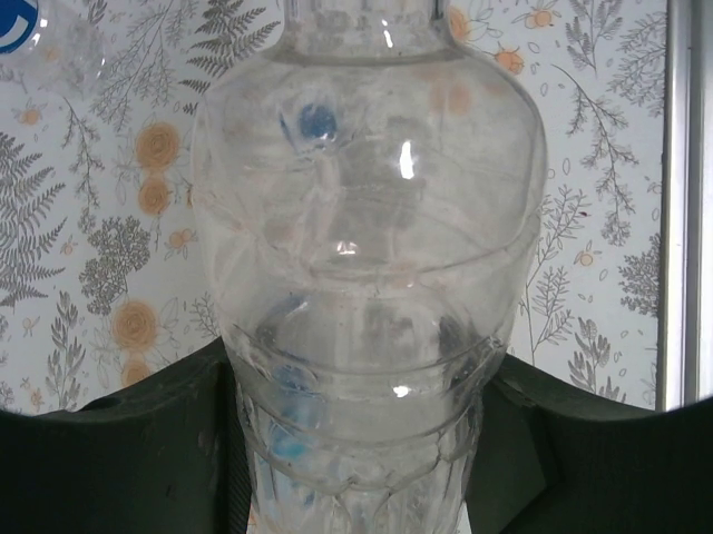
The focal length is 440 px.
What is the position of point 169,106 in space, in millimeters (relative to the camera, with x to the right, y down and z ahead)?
(-149, -133, 355)

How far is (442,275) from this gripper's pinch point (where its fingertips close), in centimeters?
17.8

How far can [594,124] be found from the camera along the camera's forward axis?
0.292 metres

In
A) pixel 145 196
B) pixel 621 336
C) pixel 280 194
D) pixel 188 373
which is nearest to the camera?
pixel 188 373

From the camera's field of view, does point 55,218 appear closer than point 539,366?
No

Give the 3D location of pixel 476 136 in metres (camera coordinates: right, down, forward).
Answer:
(0.092, -0.098, 0.324)

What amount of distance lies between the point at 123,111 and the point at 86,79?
0.040 m

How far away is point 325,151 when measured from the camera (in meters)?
0.333

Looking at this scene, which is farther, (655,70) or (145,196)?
(145,196)

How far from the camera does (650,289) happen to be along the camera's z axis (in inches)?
11.05

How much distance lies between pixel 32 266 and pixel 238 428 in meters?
0.367

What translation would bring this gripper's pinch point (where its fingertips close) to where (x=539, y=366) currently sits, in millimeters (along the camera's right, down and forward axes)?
(124, 47, 141)

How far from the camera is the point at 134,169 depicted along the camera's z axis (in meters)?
0.358

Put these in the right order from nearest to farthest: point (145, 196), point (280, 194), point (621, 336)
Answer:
1. point (621, 336)
2. point (280, 194)
3. point (145, 196)

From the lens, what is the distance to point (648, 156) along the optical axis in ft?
0.934

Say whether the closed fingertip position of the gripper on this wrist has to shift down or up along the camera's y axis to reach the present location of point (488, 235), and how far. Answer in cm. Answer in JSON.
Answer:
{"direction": "up", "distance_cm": 4.2}

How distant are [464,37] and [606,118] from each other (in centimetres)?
11.4

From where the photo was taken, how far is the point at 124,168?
14.18 inches

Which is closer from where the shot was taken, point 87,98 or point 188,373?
point 188,373

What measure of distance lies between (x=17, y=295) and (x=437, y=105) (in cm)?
38.7

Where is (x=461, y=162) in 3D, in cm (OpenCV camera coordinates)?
(8.0, -7.7, 32.0)

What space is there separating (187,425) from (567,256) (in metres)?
0.279

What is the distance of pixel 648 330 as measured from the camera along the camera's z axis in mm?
279

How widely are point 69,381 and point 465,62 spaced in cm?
40.9

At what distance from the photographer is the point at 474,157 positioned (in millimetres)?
321

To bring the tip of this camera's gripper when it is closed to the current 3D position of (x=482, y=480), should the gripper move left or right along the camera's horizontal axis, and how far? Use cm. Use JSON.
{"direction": "right", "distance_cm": 2.7}

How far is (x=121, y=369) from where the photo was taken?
0.351 meters
